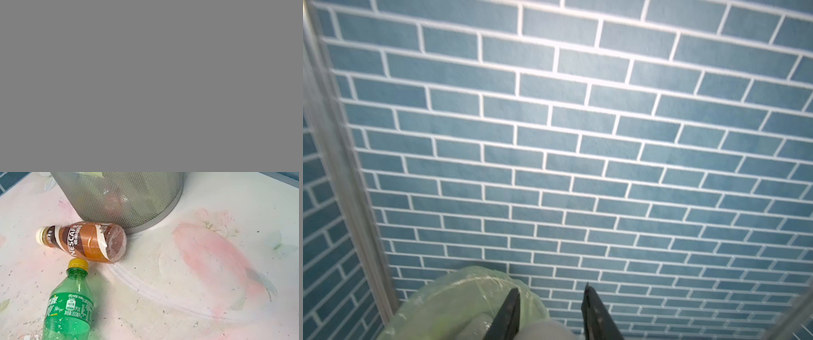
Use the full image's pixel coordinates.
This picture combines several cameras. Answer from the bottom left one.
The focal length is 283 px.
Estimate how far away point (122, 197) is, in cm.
43.0
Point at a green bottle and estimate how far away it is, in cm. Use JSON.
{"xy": [66, 333], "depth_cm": 35.6}
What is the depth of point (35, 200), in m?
0.60
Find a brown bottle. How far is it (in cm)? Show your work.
Position in the image: (83, 245)
Edges: (80, 258), (82, 222)
Apparent size = √((82 - 80)² + (258 - 222)²) = 36 px
True size ≈ 5.4 cm
Depth = focal length × true size / apparent size = 283 × 5.4 / 36 = 42.5 cm
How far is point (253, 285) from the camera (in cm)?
39.7
